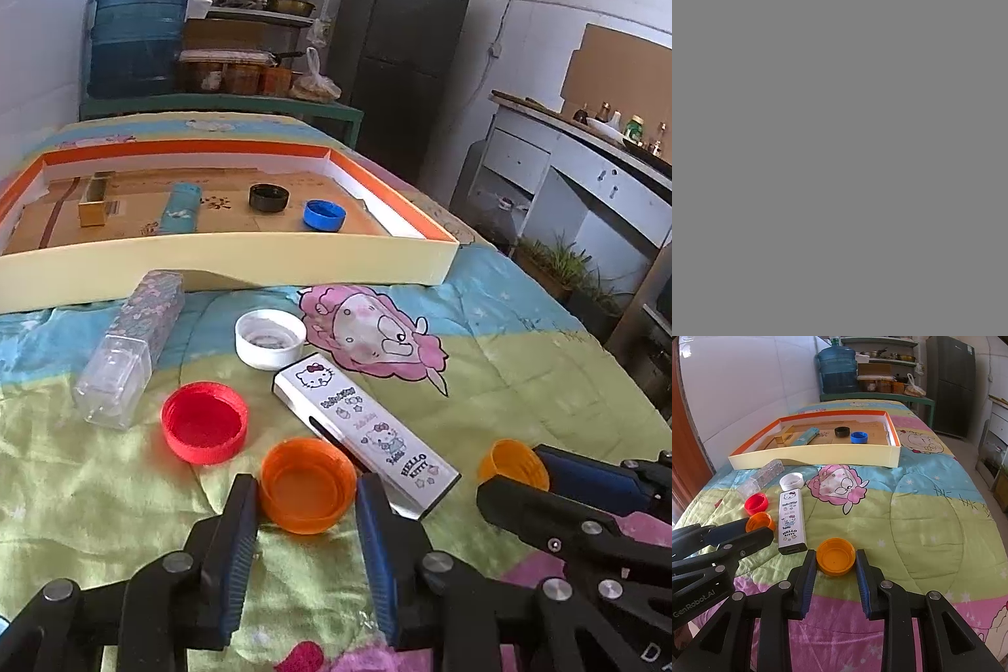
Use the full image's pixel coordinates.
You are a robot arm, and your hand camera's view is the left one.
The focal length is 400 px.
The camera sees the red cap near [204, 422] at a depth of 136 mm.
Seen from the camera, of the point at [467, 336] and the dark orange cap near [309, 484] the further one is the point at [467, 336].
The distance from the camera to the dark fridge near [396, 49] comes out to 1733 mm.
